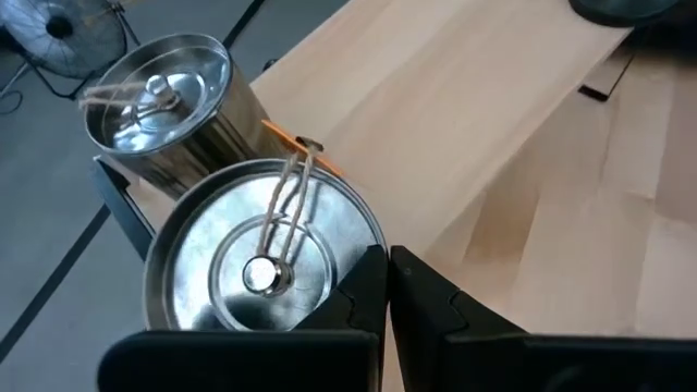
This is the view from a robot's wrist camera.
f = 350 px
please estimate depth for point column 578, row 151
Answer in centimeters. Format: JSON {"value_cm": 35.8}
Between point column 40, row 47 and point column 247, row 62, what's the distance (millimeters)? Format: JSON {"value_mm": 1027}
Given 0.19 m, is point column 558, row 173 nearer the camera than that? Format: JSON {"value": false}
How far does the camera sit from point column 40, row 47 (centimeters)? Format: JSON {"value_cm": 175.7}
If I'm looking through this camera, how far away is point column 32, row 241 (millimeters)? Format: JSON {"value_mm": 1600}
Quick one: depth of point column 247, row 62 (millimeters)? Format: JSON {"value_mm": 1825}
